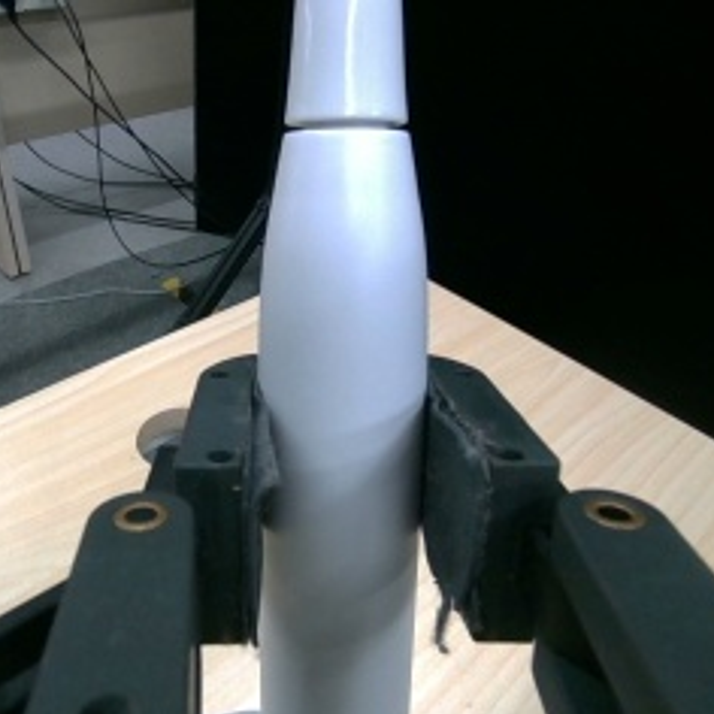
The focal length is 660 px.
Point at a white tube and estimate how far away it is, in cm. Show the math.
Pixel: (343, 264)
Opposite edges: (273, 426), (419, 426)
Apparent size = 419 - 273 = 146 px
Physical size: about 2.0 cm
Distance from the camera = focal length * physical size / apparent size = 660 * 2.0 / 146 = 9.0 cm
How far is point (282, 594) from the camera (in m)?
0.10
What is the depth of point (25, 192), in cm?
196.9
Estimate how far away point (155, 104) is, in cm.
162.4
